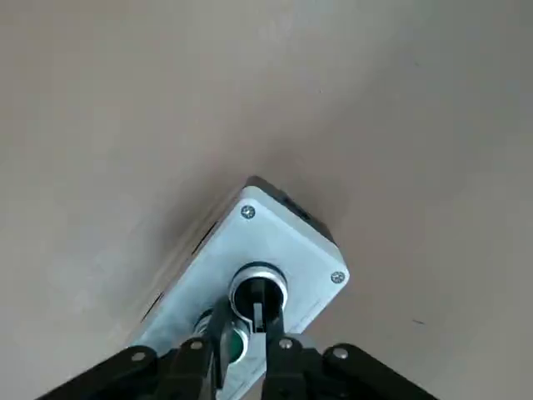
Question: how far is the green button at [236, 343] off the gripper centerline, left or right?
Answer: It comes to 0.7 cm left.

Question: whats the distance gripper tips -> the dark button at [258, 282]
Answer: About 1.6 cm.

